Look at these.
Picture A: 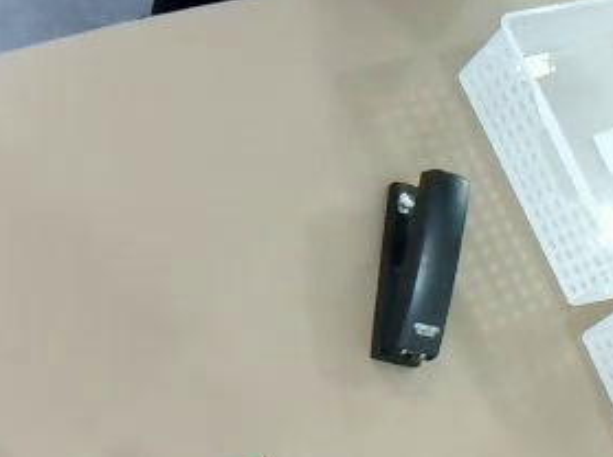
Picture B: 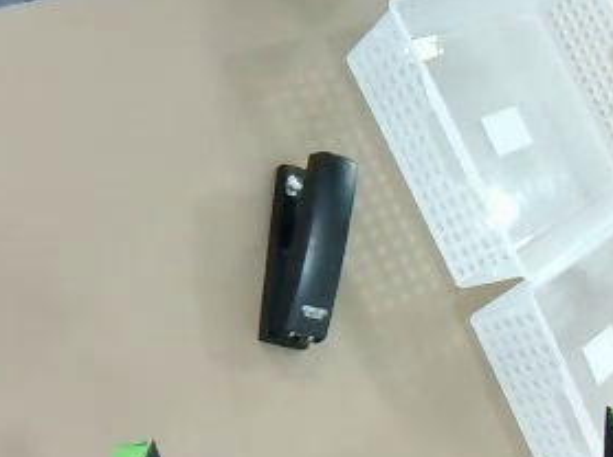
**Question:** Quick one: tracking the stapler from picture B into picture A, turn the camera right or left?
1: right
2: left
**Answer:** 1

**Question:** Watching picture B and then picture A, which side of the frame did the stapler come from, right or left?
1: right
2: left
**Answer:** 2

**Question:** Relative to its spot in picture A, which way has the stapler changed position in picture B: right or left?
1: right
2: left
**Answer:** 2

